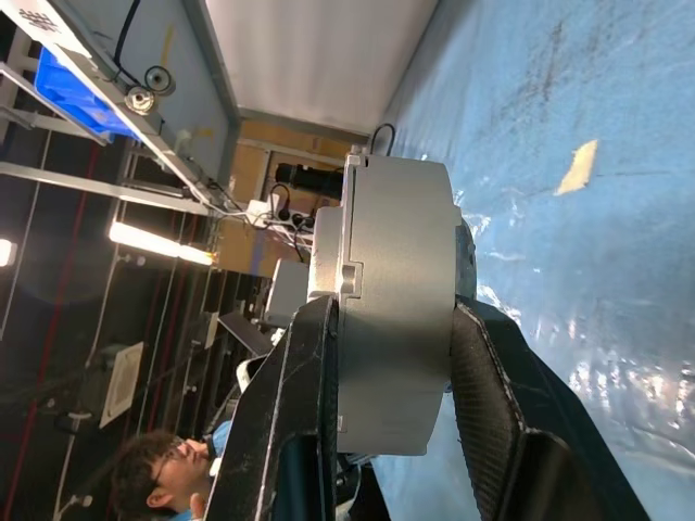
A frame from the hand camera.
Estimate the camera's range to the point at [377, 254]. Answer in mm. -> 94 mm
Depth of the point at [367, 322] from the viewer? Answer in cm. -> 9.2 cm
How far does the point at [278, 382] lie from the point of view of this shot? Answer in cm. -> 7.0 cm
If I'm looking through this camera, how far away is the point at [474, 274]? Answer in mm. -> 105 mm
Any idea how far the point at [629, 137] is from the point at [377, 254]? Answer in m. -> 0.163 m
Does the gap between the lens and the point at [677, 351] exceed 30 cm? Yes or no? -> No
